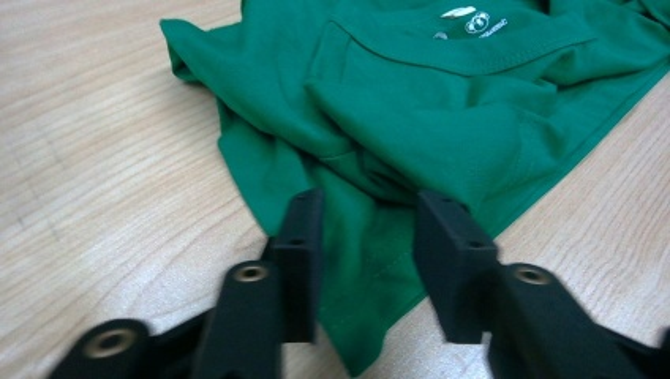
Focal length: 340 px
Checking: how far is pixel [508, 343] from my camera right now? Report lengths in centimeters.
Answer:
6.0cm
whats closer to the camera pixel [157, 146] or pixel [509, 24]
Answer:
Pixel [157, 146]
At what distance from the camera does pixel [474, 180] appear? Report lengths in centimeters.
Answer:
10.3cm
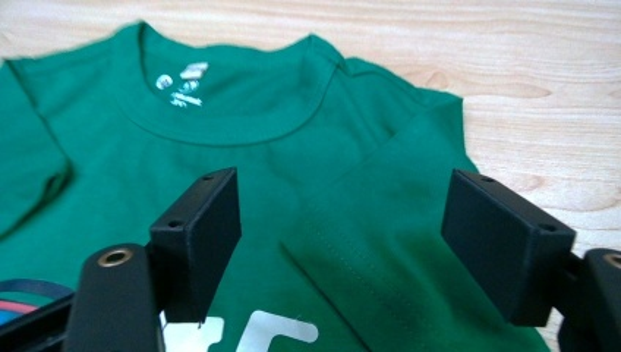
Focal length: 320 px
Checking: how far is pixel [472, 132] from my camera right now? Report lengths in centimeters.
Answer:
16.0cm
whats closer to the camera pixel [220, 37] or pixel [418, 179]
Answer:
Pixel [418, 179]
At what distance from the camera does pixel [248, 235] appear? Report lengths in centimeters.
Answer:
13.7cm
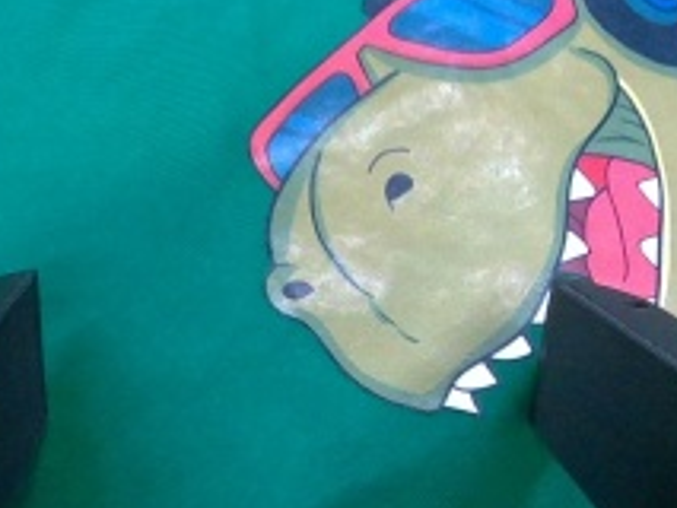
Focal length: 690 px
Checking: how far is pixel [100, 347] from my camera right now? Report lengths in centimeters.
Answer:
9.5cm
At what distance from the camera does pixel [462, 503] appear? Report lengths in centimeters.
Answer:
10.3cm
